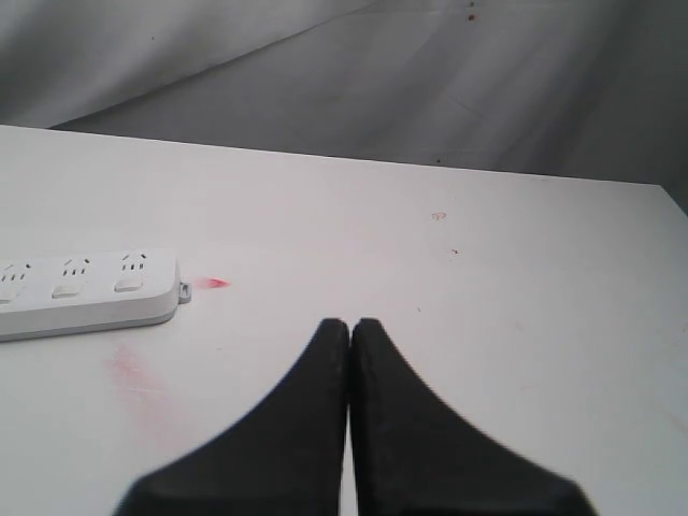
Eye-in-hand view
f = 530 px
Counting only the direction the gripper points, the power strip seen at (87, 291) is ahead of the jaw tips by 250 millimeters.
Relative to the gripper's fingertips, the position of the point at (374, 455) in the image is lower.
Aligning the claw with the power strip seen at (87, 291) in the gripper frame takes 184 millimeters to the left and 100 millimeters down.
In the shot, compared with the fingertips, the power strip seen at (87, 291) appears higher.
